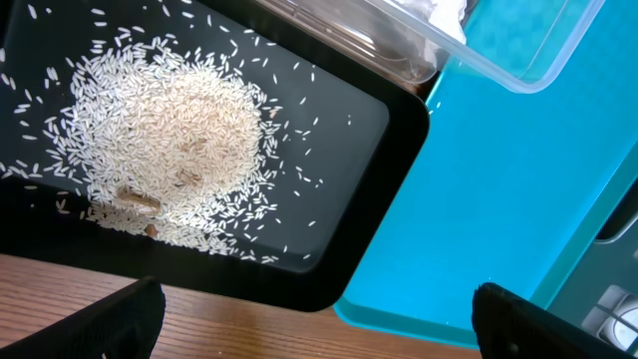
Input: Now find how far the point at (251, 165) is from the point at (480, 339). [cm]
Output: Just about 19.2 centimeters.
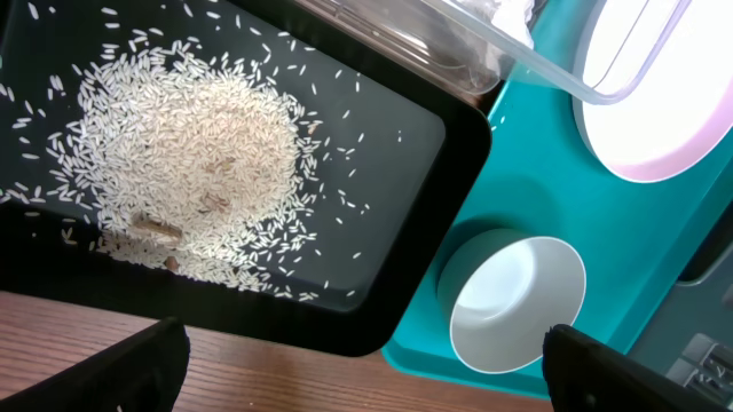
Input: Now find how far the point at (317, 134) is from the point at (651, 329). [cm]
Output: Just about 40.9 centimeters.
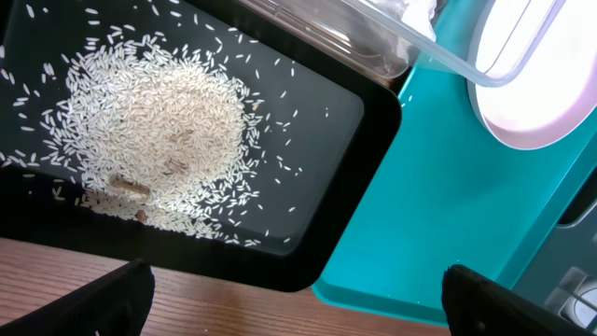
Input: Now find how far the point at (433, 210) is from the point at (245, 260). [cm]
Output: Just about 20.8 centimeters.
